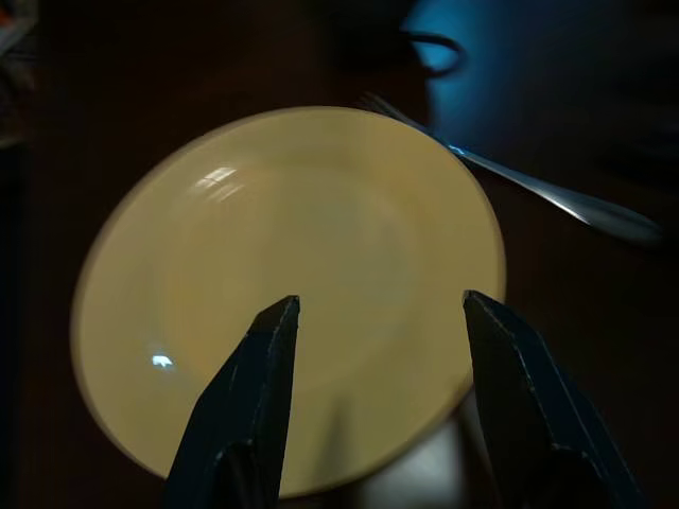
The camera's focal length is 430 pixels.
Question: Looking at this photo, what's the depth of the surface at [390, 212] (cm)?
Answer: 23 cm

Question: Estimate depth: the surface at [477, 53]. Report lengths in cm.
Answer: 28 cm

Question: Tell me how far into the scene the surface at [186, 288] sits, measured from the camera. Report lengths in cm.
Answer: 23 cm

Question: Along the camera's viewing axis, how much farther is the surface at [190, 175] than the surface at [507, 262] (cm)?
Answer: 5 cm

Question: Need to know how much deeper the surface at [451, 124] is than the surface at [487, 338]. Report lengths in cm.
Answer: 16 cm

